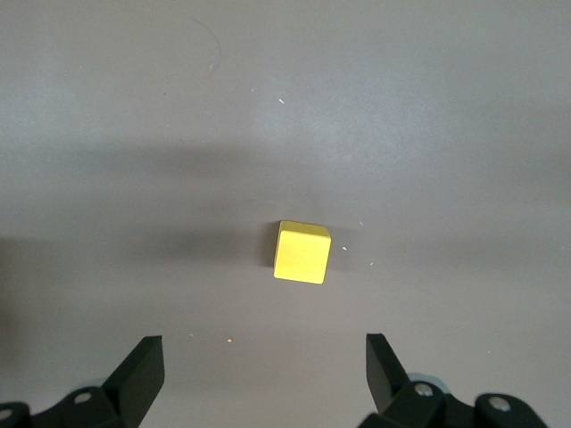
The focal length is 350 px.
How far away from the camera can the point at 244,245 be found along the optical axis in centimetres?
38.0

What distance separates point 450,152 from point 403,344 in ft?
0.750

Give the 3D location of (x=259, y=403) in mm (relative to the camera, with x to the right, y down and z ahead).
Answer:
(-35, 231, 421)

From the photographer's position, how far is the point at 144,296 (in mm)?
389

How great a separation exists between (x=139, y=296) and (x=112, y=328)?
0.174 feet

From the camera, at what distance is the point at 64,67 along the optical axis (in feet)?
1.109

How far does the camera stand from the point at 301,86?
347 mm

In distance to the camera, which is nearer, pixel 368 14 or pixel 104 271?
pixel 368 14

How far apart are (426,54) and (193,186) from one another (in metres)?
0.273

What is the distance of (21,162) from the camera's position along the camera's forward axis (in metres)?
0.356

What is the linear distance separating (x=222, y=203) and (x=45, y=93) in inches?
8.16

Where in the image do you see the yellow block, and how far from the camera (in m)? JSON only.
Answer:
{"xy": [302, 253], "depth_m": 0.334}

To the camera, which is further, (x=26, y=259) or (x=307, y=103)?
(x=26, y=259)

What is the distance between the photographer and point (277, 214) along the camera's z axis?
374 mm

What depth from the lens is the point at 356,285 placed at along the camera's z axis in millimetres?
393

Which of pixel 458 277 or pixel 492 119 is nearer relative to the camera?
pixel 492 119

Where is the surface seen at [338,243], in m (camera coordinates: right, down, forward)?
(0.056, 0.031, 0.382)

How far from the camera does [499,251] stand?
388 mm
